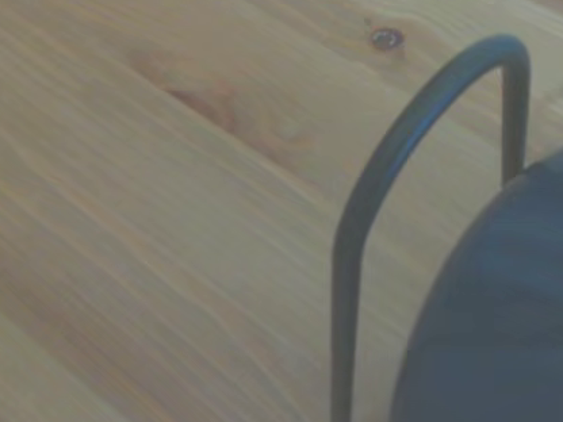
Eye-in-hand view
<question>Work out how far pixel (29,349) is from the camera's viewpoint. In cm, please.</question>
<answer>26.2 cm.</answer>
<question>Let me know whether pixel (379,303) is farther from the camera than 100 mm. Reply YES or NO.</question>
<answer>YES.</answer>
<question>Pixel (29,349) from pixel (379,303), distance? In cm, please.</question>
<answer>11.0 cm.</answer>
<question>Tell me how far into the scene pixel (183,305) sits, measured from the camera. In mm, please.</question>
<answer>260 mm.</answer>
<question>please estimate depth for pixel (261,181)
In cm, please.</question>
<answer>27.5 cm.</answer>
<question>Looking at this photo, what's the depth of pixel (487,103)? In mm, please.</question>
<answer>276 mm.</answer>
